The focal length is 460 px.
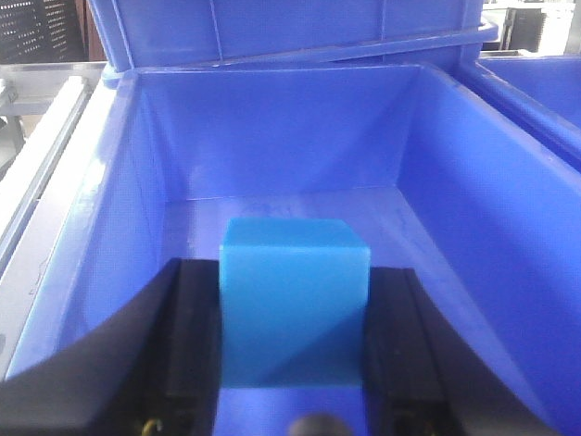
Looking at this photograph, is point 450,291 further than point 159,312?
Yes

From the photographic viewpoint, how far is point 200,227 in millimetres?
537

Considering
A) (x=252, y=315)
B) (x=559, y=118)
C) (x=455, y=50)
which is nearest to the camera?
(x=252, y=315)

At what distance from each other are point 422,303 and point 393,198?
1.703 ft

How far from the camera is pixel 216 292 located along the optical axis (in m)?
0.10

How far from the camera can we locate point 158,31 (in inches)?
19.15

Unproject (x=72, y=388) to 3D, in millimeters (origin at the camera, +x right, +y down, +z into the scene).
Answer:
(-30, 23, 63)

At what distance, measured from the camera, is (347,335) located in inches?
4.11

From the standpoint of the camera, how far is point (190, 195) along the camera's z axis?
576 mm

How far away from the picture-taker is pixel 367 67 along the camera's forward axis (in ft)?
1.72

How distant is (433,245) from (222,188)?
0.26m

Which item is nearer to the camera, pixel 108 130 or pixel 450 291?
pixel 108 130

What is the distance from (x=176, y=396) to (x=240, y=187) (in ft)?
1.68

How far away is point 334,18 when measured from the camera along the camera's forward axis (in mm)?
517

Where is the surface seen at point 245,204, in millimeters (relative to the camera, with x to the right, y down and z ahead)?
(-58, -18, 577)

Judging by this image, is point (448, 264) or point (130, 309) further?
point (448, 264)

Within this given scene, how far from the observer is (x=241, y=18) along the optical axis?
496 mm

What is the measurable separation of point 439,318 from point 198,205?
1.641ft

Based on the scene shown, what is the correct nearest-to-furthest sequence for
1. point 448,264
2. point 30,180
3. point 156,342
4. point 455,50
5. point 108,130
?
1. point 156,342
2. point 108,130
3. point 448,264
4. point 455,50
5. point 30,180

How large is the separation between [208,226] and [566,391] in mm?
374

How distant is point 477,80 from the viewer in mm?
518

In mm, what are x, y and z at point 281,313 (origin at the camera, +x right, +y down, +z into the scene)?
(-2, 21, 102)

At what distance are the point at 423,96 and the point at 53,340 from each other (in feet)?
1.50
